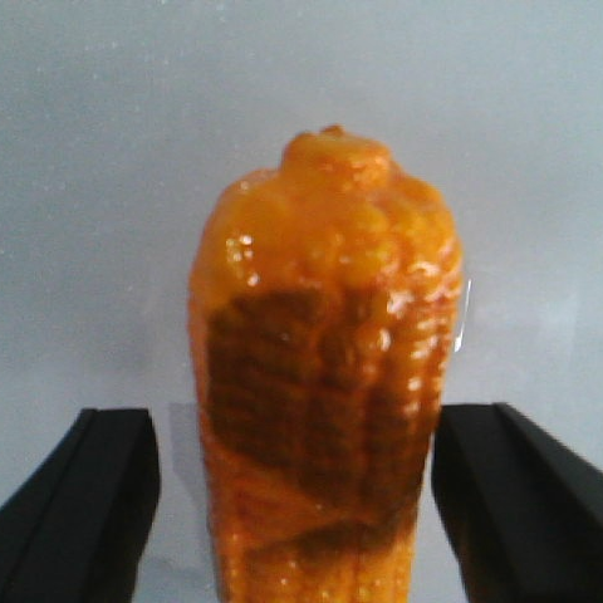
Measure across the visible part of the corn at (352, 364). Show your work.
Physical size: about 4.0 cm
Endpoints: (194, 364), (445, 364)
Size in pixels = 445 - 194 = 251 px
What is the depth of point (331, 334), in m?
0.090
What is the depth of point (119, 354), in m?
0.144
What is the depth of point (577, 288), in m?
0.137
